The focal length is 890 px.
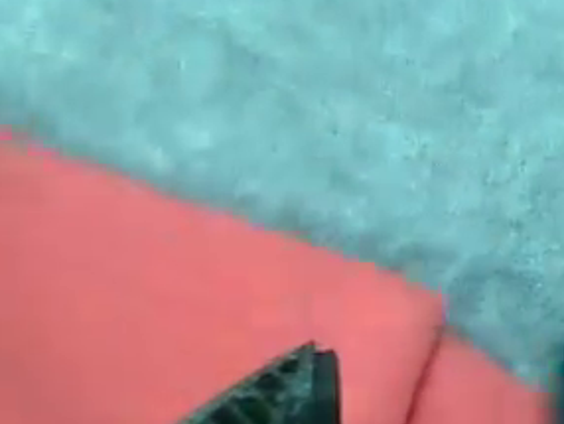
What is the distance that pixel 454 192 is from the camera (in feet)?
0.549

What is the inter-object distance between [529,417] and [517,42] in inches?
2.75

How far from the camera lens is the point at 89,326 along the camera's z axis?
0.537 feet

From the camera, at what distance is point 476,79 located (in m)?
0.166

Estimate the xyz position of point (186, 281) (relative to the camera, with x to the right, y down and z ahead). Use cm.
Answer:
(-1.7, 1.2, 16.4)

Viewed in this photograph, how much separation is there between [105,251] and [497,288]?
0.239ft

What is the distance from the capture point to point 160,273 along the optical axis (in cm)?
16.5

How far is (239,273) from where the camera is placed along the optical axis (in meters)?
0.164

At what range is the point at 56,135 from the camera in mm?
173

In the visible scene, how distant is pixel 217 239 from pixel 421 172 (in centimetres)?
4.0

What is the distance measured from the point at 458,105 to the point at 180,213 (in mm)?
56

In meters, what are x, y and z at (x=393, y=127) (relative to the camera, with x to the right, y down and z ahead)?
(0.021, -0.016, 0.168)

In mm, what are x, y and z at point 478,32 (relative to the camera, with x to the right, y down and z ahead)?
(36, -33, 165)

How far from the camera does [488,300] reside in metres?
0.168

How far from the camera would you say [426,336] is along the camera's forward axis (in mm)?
161

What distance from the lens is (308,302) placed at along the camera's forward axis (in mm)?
162

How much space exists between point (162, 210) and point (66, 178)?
18mm

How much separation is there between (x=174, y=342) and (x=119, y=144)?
0.126 feet
